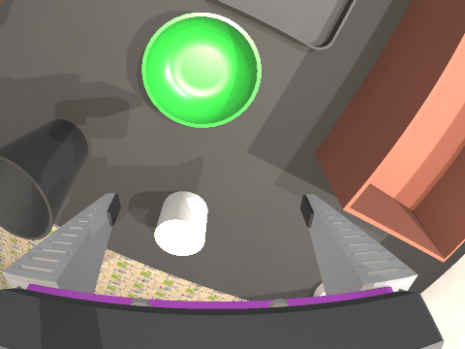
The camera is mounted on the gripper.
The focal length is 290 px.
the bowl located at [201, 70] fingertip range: 13.9 centimetres
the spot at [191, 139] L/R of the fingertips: left
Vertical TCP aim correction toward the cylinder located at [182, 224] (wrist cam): down
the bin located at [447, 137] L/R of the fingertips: right
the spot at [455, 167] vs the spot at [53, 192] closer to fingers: the spot at [53, 192]
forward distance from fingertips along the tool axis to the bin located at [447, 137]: 12.3 centimetres
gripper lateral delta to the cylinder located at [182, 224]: left 2.5 centimetres
